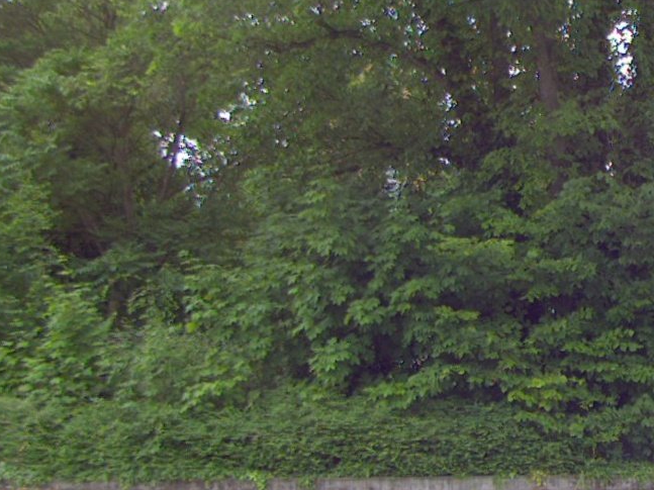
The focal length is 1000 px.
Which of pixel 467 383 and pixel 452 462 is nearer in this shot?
pixel 452 462

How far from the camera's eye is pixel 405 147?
14.6 meters

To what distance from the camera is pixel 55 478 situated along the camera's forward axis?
1190 cm

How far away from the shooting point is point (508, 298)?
12808mm

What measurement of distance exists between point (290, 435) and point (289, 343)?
1748mm

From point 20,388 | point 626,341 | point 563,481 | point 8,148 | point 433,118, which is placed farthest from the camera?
point 8,148

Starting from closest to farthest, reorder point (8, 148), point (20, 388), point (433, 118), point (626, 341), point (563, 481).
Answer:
point (563, 481) < point (626, 341) < point (20, 388) < point (433, 118) < point (8, 148)

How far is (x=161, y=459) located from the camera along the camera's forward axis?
12030 millimetres

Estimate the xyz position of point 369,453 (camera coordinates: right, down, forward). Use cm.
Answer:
(49, 233, 1166)

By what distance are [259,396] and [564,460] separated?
3826mm

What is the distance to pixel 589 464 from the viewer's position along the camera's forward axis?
11.4 meters

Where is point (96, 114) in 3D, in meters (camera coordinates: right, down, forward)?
(-4.80, -2.65, 23.59)

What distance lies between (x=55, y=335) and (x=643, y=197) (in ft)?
25.5

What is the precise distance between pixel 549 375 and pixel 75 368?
20.8ft

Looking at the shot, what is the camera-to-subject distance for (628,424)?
11.8 metres

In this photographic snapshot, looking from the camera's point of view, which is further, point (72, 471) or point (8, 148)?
point (8, 148)

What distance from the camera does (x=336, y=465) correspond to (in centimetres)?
1159

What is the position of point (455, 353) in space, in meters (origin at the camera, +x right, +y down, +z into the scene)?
(1.57, 1.26, 12.18)

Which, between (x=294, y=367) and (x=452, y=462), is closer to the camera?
(x=452, y=462)

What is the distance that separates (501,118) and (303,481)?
6.20 m

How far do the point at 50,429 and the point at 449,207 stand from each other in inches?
229

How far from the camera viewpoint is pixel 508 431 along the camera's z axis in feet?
37.7

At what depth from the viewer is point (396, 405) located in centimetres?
1184
